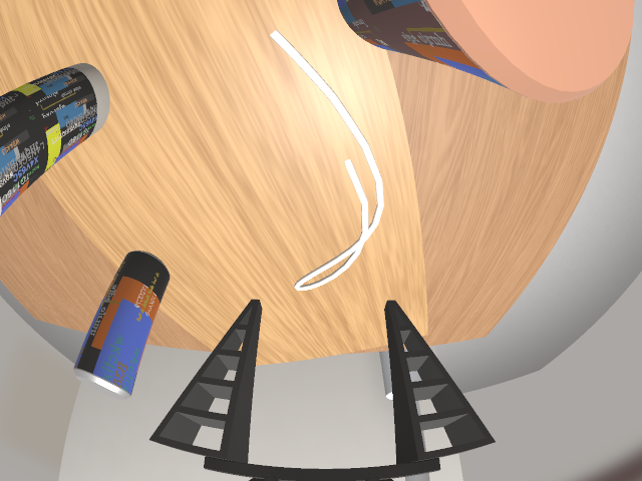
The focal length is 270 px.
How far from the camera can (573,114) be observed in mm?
141

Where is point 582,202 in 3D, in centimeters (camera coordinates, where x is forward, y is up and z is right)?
(116.9, 23.9, 166.3)

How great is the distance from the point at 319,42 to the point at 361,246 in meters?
0.155

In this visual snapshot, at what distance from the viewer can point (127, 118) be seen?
0.143 meters

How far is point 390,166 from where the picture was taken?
0.180 meters

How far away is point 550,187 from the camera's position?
0.628 feet

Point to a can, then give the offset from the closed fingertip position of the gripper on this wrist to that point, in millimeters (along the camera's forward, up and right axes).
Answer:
[122,326], offset (23, -32, -157)

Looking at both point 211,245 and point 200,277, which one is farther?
point 200,277

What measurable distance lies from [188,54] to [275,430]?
0.624m

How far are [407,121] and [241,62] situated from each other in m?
0.109

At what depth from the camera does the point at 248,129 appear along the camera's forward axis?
160 millimetres

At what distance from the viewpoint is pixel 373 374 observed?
577 mm

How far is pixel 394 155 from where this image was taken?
175 millimetres

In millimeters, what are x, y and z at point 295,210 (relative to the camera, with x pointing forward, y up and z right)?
(204, 22, -19)

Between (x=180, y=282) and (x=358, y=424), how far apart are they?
47.5cm

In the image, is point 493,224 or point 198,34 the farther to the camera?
point 493,224

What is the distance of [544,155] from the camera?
17.0cm
